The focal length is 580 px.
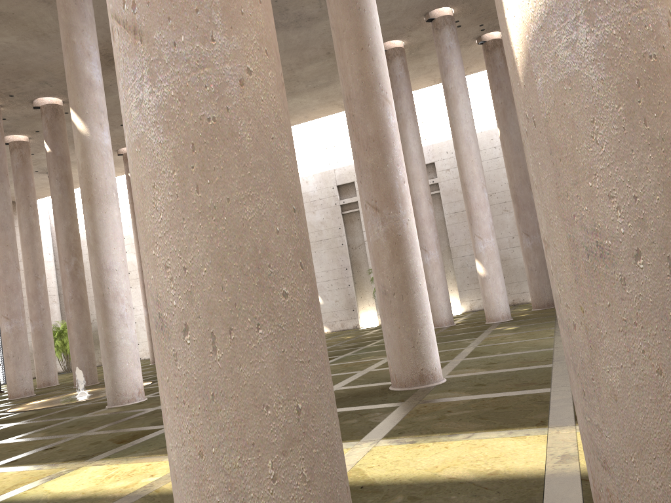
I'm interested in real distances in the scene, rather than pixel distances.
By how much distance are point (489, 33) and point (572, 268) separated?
21.7 metres

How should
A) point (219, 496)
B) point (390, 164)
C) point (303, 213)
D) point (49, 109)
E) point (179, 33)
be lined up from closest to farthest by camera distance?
point (219, 496) < point (179, 33) < point (303, 213) < point (390, 164) < point (49, 109)

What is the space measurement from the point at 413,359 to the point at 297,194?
638cm

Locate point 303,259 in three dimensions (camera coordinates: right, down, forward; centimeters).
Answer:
(-14, 3, 265)

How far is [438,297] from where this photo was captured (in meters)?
20.4

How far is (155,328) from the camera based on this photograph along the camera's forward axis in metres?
2.55

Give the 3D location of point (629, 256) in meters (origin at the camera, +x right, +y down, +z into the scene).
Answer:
(1.30, 0.02, 2.56)

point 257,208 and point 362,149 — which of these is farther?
point 362,149

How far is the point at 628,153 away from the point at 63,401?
54.5 ft

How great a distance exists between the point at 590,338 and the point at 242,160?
5.86 ft

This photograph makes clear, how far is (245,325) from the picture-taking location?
240 cm

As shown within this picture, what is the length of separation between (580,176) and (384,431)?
4.30m

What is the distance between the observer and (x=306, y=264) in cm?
267

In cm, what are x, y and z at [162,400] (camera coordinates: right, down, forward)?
(-76, 65, 255)

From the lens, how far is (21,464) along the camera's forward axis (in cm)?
782

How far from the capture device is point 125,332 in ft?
42.3

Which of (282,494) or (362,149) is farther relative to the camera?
(362,149)

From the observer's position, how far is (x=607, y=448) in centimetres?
268

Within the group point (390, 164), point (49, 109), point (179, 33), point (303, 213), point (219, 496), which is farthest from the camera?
point (49, 109)

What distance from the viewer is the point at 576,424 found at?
5.30 m

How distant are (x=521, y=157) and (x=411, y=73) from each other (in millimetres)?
6292

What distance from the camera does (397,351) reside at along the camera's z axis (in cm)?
876

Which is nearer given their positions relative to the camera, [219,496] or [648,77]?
[219,496]
